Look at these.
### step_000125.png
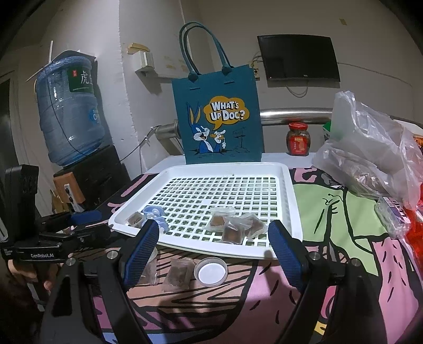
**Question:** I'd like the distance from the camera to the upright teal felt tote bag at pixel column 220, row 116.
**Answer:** Depth: 18.8 in.

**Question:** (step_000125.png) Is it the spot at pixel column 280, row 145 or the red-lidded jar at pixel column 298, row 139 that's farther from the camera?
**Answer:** That would be the spot at pixel column 280, row 145.

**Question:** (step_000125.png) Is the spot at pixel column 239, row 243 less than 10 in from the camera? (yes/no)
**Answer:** Yes

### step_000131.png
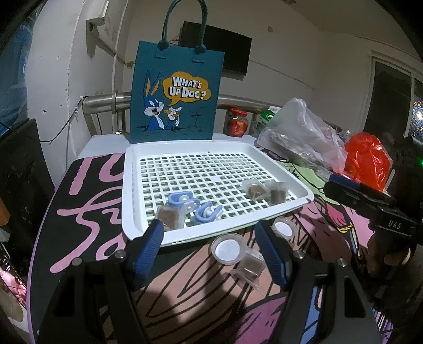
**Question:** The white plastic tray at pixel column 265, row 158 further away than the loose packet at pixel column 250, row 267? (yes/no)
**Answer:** Yes

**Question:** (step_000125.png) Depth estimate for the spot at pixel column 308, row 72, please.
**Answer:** Depth: 41.9 in.

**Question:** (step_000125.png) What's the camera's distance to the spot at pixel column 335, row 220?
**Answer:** It's roughly 8.0 in from the lens.

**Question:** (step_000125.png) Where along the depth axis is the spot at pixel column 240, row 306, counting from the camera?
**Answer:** Looks like 5.2 in.

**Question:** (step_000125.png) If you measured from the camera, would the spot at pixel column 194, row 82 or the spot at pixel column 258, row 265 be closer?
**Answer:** That would be the spot at pixel column 258, row 265.

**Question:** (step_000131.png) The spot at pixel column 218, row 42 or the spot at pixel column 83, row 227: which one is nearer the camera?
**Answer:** Pretty sure it's the spot at pixel column 83, row 227.

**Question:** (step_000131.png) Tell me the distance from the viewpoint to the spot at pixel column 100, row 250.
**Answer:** The depth is 5.9 in.

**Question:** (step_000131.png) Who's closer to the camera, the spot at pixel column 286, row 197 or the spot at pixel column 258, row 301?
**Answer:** The spot at pixel column 258, row 301 is nearer.

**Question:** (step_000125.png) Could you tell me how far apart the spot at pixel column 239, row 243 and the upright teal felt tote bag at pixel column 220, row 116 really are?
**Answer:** It comes to 15.5 in.

